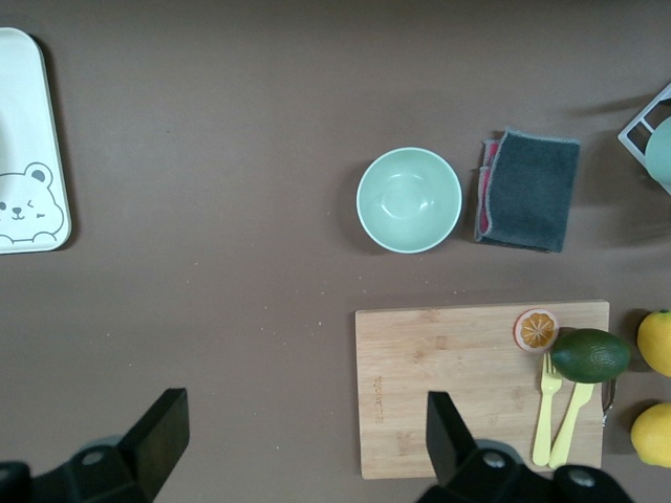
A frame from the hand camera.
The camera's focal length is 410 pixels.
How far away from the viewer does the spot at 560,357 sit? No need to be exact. Around 489 millimeters
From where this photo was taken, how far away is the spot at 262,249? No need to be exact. Around 524 millimeters
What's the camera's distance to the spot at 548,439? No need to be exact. Around 540 millimeters
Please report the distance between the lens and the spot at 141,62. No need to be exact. Around 493 millimeters
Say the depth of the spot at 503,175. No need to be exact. Around 492 millimeters
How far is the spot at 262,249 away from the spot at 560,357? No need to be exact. Around 391 millimeters
